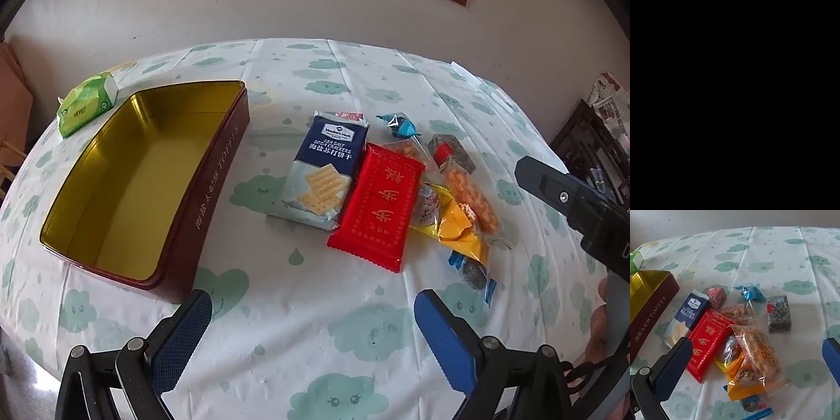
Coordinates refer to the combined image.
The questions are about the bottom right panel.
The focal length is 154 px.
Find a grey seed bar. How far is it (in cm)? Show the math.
Location: (778, 314)
Edges: (767, 315), (790, 313)
Size in the image = √((790 - 767)² + (315 - 313)²) = 23 px
Physical size ≈ 3.6 cm
Distance from the camera = focal length × physical size / size in the image = 154 × 3.6 / 23 = 24.1 cm
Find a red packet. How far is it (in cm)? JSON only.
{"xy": [706, 341], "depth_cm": 21.5}
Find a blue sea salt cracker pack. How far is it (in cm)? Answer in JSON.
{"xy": [689, 318], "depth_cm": 24.5}
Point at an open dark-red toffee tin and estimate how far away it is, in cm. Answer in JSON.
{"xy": [649, 316], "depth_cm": 26.2}
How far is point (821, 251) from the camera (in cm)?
40.7
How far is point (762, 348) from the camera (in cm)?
18.2
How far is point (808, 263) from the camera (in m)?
0.37
